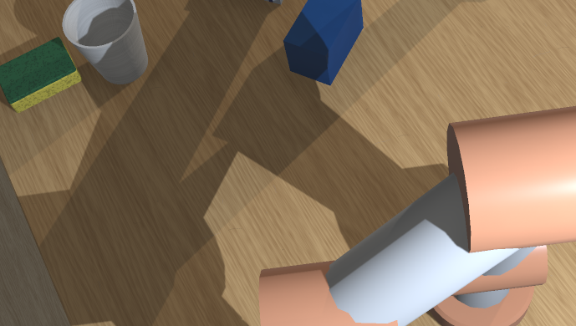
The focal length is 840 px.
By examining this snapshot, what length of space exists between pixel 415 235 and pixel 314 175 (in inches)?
16.85

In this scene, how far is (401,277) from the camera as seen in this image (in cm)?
54.1

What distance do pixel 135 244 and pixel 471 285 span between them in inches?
15.64

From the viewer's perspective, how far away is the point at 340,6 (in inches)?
38.84

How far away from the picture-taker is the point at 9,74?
1048mm

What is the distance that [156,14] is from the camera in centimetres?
109.9

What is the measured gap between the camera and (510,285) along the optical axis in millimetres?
742

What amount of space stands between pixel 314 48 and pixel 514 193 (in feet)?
1.670

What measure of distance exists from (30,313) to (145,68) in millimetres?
948

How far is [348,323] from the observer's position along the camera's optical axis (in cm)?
56.0

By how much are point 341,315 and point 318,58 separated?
18.32 inches

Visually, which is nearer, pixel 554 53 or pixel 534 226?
pixel 534 226

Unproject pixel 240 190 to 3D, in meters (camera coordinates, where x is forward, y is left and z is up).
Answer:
(0.964, 0.055, -0.031)

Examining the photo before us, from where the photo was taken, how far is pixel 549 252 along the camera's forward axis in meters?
0.881

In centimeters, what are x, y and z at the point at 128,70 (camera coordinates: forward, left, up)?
(102.8, 19.6, 11.3)

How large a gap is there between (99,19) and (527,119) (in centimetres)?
66.7

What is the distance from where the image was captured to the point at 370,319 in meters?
0.557

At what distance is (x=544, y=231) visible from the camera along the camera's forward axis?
1.642 ft

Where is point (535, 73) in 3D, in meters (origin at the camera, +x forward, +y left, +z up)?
(0.983, -0.293, 0.105)
